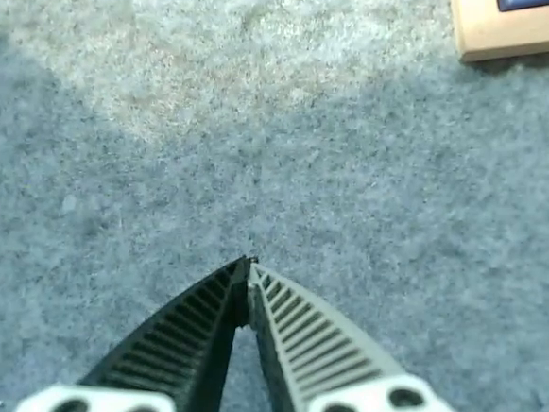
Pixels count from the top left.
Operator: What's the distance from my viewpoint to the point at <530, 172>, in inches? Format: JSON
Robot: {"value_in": 4.8}
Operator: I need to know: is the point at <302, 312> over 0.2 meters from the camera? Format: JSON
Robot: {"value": false}
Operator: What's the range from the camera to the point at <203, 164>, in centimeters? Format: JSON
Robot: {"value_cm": 14.0}
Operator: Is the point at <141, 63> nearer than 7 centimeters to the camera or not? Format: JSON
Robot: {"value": false}
